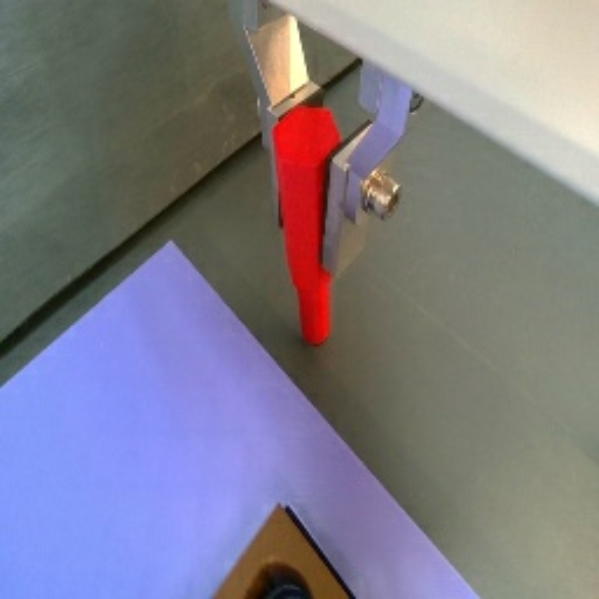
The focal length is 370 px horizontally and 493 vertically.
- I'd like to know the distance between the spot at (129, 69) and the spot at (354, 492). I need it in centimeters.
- 23.2cm
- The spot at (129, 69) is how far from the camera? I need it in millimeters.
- 232mm
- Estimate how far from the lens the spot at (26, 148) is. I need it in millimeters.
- 206mm
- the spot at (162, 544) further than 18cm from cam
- No
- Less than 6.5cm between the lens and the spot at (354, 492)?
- No
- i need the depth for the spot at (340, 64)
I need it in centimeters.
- 31.8cm
